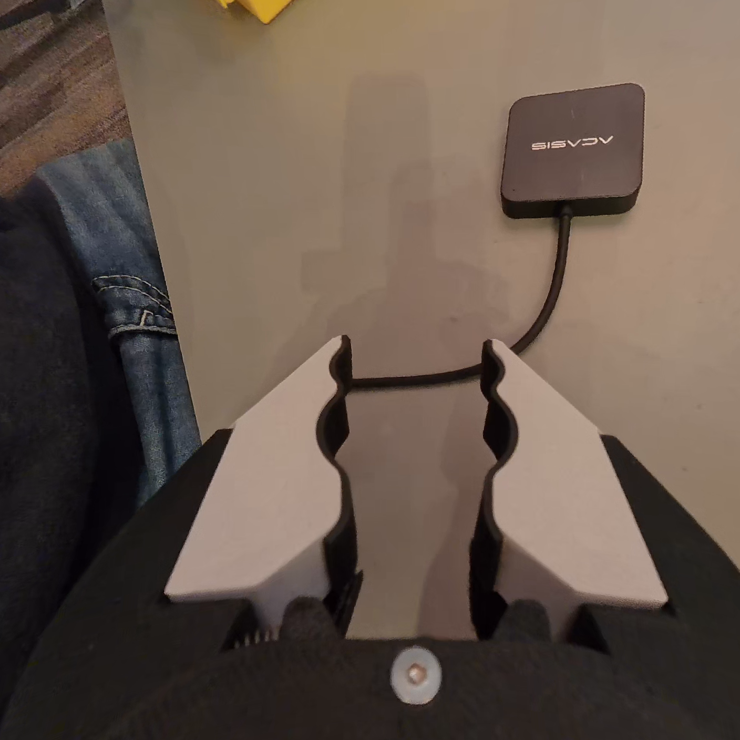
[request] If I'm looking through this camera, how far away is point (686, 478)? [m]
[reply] About 0.147 m.
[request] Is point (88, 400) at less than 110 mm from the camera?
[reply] no
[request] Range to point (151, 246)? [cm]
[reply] 31.6 cm from the camera.
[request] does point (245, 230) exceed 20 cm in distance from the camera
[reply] yes
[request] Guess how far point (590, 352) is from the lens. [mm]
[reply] 173 mm.
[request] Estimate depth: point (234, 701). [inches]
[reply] Roughly 1.9 in.
